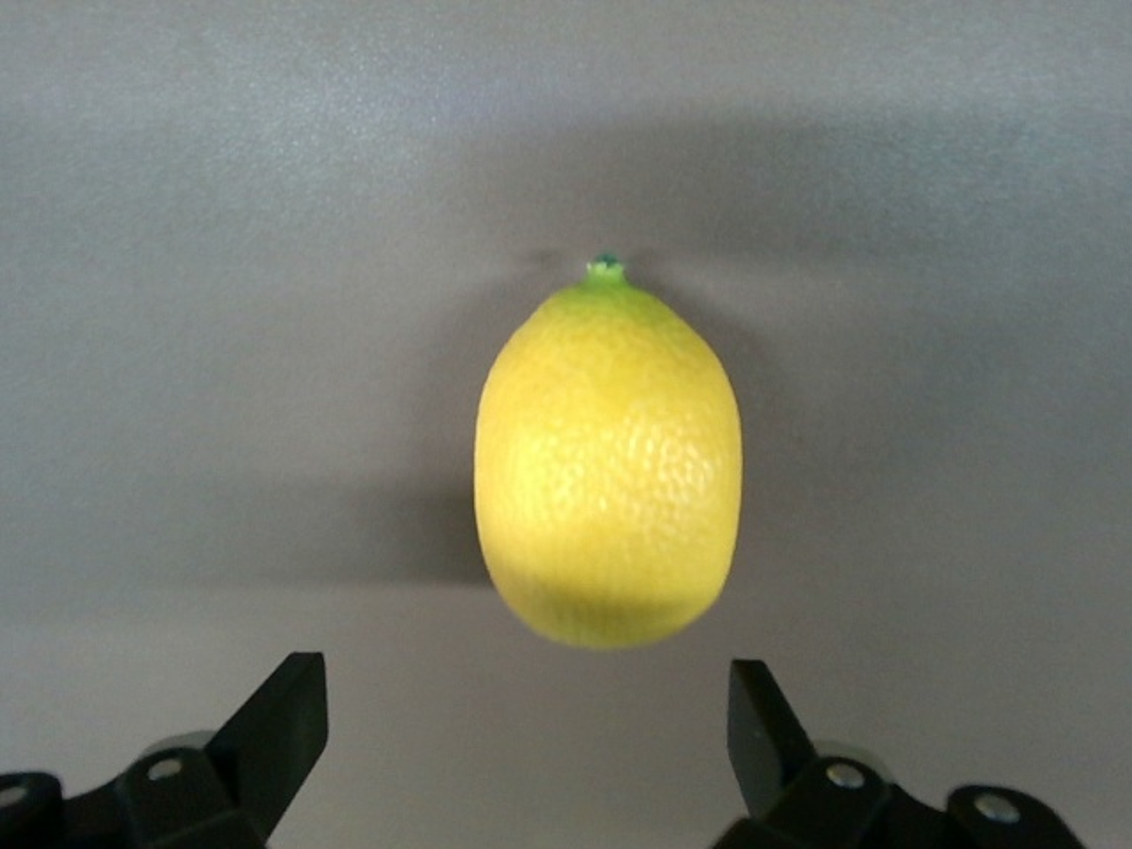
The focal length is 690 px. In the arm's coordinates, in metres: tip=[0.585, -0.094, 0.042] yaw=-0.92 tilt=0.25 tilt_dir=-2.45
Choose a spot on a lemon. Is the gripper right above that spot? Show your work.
Lemon: pixel (607, 423)
Going straight down, the gripper lands at: (536, 578)
Gap right in the picture ≈ 0.019 m
Gap up in the picture ≈ 0.069 m
Picture right, in the arm's axes = (cos(yaw), sin(yaw)) = (cos(-0.92), sin(-0.92)) = (0.606, -0.796)
Picture up, in the arm's axes = (-sin(yaw), cos(yaw)) = (0.796, 0.606)
Move = gap right × picture right + gap up × picture up = 0.019 × (0.606, -0.796) + 0.069 × (0.796, 0.606) = (0.066, 0.027) m
New position = tip + move = (0.585, -0.094) + (0.066, 0.027) = (0.651, -0.067) m
Distance to move = √(0.066² + 0.027²) = 0.071 m
Lined up (within 0.02 m)? 0.071 ≥ 0.02, so no
